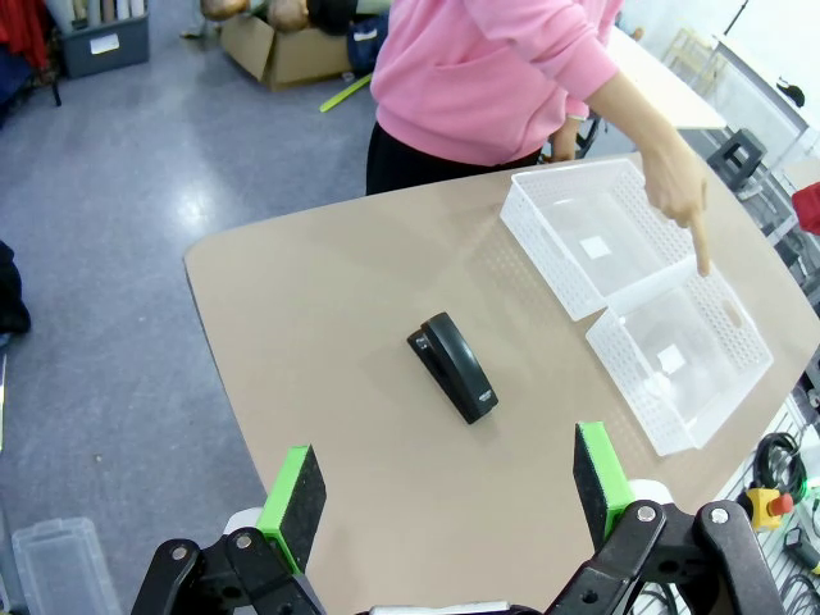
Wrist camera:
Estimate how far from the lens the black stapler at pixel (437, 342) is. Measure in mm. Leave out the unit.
470
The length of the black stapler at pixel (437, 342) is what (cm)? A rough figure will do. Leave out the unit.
11
